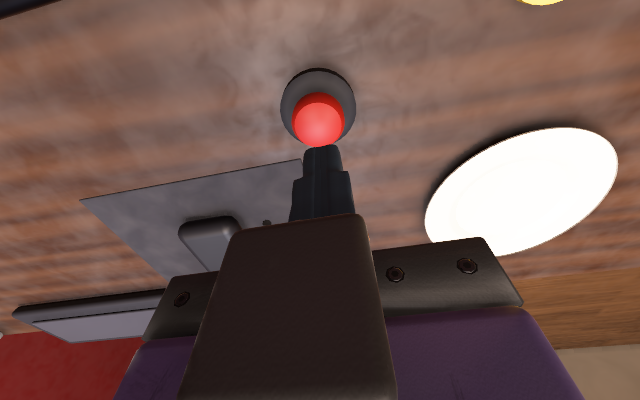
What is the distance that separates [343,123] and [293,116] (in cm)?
4.1

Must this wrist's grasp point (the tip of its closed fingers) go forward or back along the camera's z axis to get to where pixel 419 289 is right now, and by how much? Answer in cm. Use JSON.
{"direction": "back", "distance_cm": 9.4}

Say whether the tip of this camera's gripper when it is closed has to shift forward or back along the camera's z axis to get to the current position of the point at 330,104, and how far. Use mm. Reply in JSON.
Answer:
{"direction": "forward", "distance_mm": 41}

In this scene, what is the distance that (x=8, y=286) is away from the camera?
1.463 feet

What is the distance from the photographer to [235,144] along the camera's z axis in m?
0.266

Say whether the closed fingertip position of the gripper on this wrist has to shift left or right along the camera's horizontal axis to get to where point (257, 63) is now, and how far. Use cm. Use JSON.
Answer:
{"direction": "left", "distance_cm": 5.6}

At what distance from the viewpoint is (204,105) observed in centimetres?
23.9

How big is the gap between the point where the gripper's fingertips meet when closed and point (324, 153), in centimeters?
1.7

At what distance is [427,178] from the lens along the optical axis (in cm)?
29.4

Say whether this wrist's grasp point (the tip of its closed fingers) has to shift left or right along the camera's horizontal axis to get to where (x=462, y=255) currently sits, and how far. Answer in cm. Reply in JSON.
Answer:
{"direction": "right", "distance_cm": 3.4}

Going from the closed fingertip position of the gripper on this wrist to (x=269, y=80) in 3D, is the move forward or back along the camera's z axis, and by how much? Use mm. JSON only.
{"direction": "forward", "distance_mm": 68}

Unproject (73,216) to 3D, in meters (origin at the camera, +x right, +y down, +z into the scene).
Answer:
(-0.320, 0.021, 0.334)

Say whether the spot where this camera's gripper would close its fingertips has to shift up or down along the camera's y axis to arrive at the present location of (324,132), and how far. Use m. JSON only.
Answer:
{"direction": "up", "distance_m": 0.034}

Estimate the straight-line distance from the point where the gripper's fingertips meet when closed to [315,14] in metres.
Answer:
0.125

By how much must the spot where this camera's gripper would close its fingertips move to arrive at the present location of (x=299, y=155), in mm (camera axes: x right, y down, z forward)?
(-25, -27, 118)

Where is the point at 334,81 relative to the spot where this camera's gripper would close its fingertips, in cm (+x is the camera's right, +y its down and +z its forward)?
(0.9, -7.6, 5.4)

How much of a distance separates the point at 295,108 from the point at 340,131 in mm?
40

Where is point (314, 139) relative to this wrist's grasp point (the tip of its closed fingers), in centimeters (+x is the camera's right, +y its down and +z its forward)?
(-0.8, -2.9, 5.6)

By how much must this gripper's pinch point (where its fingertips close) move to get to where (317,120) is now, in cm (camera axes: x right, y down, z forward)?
(-0.5, -4.2, 4.5)

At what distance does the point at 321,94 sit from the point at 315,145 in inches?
1.60
